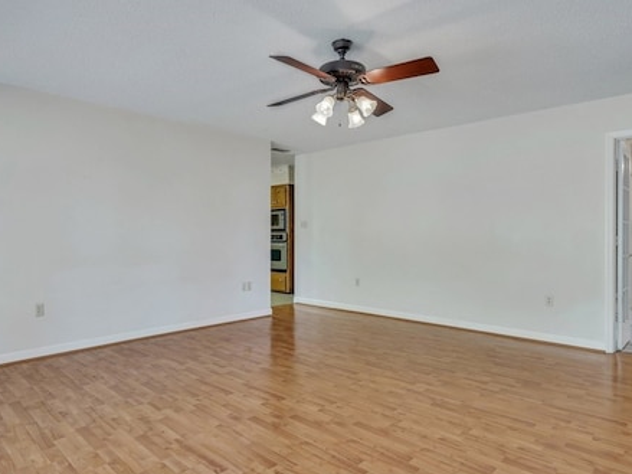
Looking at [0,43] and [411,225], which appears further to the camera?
[411,225]

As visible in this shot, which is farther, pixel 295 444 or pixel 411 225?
pixel 411 225

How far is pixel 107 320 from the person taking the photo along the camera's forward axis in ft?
14.4

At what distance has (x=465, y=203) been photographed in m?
5.22

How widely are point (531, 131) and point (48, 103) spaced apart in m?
4.98

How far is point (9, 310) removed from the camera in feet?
12.2

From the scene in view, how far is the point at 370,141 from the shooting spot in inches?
241

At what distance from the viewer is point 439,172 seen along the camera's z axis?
544 centimetres

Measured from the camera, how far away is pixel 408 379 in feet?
11.3

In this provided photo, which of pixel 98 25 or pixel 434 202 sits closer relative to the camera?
pixel 98 25

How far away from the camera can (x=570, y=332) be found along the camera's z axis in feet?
14.6

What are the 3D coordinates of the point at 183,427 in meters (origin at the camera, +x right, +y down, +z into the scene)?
(-0.82, 1.17, 2.56)

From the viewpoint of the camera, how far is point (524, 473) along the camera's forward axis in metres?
2.10

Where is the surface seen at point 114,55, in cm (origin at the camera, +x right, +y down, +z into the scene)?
(-149, -134, 306)

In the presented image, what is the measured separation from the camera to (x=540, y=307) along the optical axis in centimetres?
466

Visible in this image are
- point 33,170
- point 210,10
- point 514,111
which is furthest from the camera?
point 514,111

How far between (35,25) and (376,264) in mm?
4683

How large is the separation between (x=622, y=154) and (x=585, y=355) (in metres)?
2.03

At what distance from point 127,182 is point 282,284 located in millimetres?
4253

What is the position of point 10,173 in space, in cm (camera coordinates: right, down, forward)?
(-277, -57, 373)

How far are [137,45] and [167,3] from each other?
65 cm

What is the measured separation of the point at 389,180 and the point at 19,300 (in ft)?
14.9

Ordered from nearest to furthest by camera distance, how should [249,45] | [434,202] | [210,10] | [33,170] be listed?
[210,10], [249,45], [33,170], [434,202]
